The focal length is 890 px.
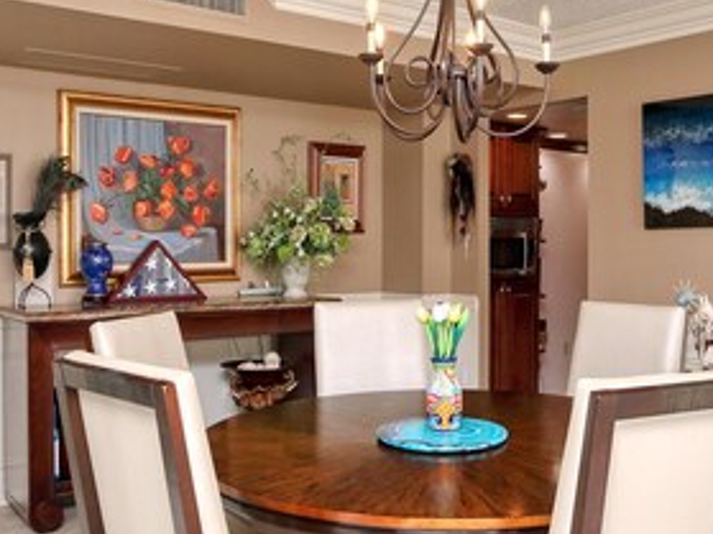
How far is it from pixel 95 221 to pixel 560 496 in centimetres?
347

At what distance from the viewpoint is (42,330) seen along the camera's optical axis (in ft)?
12.6

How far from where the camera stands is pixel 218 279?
4.86m

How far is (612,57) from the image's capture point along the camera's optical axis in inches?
176

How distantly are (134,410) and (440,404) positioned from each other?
3.00 ft

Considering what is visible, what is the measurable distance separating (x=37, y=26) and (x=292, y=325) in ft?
5.92

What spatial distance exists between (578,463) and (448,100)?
1.30 meters

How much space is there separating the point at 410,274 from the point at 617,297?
1268 mm

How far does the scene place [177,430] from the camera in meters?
1.51

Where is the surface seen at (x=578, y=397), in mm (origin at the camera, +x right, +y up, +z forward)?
(355, -207, 1387)

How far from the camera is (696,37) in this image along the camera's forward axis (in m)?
4.04

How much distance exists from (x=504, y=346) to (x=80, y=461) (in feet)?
16.3

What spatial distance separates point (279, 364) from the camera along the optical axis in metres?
4.53

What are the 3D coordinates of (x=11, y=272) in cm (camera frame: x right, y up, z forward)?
(-160, -3, 436)

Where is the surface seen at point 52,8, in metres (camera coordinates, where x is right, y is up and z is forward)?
(-1.07, 0.92, 3.31)

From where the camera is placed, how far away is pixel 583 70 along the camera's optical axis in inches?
182

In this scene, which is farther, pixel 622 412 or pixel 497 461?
pixel 497 461

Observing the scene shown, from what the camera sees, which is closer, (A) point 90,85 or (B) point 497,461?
(B) point 497,461

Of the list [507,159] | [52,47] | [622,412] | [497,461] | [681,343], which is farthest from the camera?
[507,159]

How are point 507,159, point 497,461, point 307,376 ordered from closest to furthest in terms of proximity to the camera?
point 497,461
point 307,376
point 507,159

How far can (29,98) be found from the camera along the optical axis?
4353 millimetres

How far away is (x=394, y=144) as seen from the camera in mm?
5337

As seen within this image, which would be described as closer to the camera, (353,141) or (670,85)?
(670,85)
